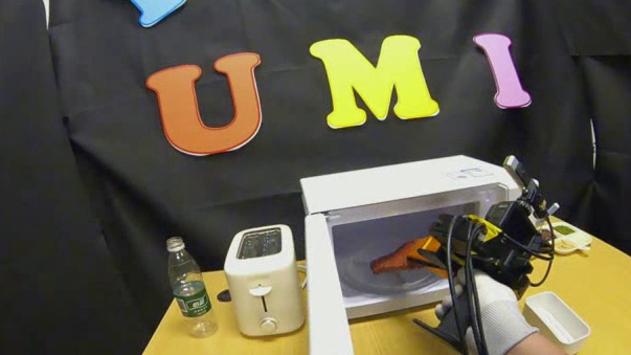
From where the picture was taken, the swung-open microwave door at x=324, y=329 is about 19.9 centimetres away.
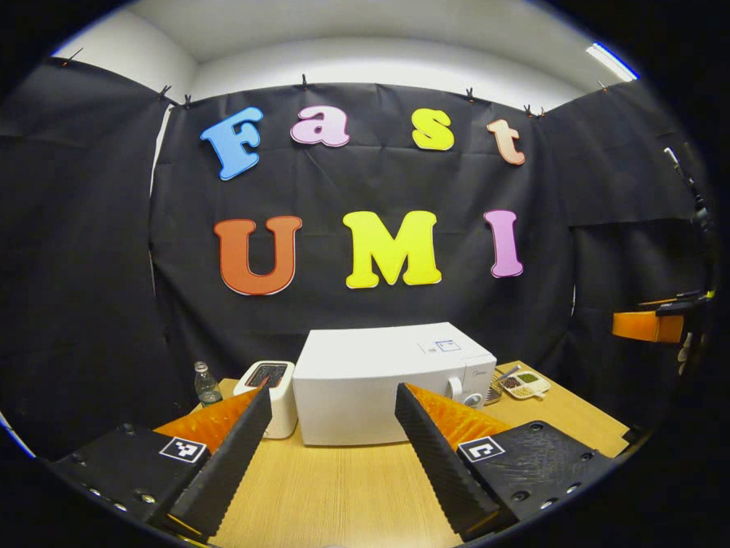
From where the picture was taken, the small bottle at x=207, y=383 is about 45.1 centimetres away.
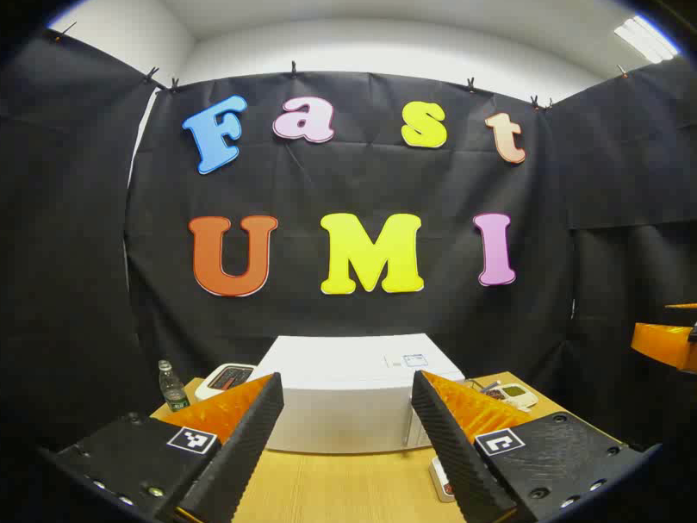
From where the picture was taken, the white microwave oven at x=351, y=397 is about 41.8 centimetres away.
